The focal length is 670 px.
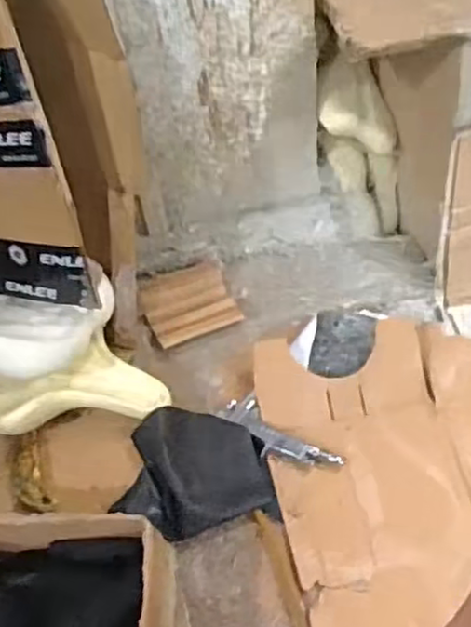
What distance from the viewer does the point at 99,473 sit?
0.860m

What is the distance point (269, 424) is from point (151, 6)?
49.2 cm

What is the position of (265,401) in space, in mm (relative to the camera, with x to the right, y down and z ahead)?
(42, 122, 890)

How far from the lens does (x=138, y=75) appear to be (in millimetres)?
903

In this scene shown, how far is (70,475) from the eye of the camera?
85.8cm

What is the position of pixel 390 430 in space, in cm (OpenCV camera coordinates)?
(20.9, 15.9, 87.3)

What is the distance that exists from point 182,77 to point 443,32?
1.022 ft

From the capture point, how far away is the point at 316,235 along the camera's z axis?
3.580 feet

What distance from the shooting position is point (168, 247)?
106.5cm

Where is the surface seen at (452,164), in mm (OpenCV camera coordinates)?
(288, -185, 916)

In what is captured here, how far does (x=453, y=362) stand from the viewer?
92.9cm

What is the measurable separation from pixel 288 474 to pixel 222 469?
8.3 cm

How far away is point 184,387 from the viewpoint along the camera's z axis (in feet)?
3.090

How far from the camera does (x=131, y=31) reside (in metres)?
0.866

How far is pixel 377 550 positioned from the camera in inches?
30.81
